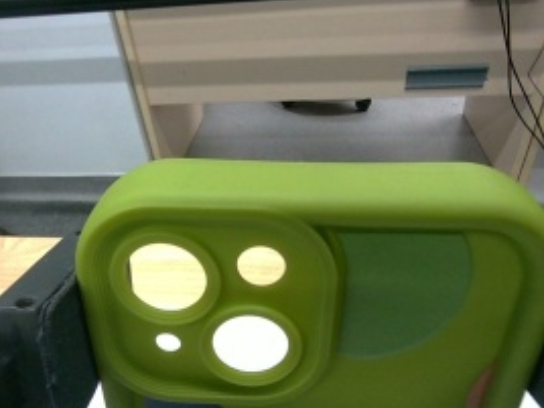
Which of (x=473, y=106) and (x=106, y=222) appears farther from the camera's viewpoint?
(x=473, y=106)

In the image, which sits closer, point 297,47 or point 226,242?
point 226,242

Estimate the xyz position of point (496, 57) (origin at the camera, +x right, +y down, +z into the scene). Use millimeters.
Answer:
(595, -388, 1193)

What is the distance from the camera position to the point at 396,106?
198.9 cm

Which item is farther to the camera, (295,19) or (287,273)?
(295,19)

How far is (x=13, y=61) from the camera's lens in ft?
4.293

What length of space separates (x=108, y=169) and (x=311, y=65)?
2.548ft

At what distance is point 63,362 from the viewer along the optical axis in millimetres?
71

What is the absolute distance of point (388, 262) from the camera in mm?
74

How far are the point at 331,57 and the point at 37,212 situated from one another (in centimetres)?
113.9

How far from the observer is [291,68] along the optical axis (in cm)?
127.7

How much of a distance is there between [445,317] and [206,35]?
1284mm

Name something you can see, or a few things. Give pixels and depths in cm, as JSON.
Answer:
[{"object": "lime green phone case", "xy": [327, 317], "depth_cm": 7.6}]

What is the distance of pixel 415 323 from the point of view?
7.8 centimetres

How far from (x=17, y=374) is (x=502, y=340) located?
8.2 centimetres

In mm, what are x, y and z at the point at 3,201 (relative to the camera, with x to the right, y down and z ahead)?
(-992, -7, 1584)

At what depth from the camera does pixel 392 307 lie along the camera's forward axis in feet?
0.252

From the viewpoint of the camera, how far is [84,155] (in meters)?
1.488
